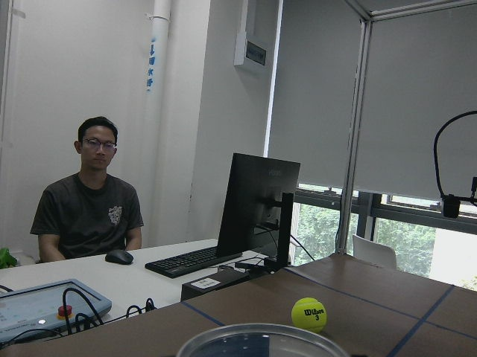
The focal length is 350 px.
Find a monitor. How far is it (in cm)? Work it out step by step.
Location: (262, 182)
Edges: (253, 249), (268, 158)
Size in the image = √((268 − 253)² + (249 − 158)²) = 92 px
Physical size ≈ 31.5 cm
Depth = focal length × physical size / size in the image = 350 × 31.5 / 92 = 119.8 cm
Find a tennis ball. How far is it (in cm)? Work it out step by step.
Location: (308, 312)
Edges: (292, 308), (327, 319)
Size in the image = √((327 − 292)² + (319 − 308)²) = 37 px
Physical size ≈ 6.8 cm
Depth = focal length × physical size / size in the image = 350 × 6.8 / 37 = 64.3 cm
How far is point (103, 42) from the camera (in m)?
2.390
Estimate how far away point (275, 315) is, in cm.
74.3
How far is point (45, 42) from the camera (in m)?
2.118
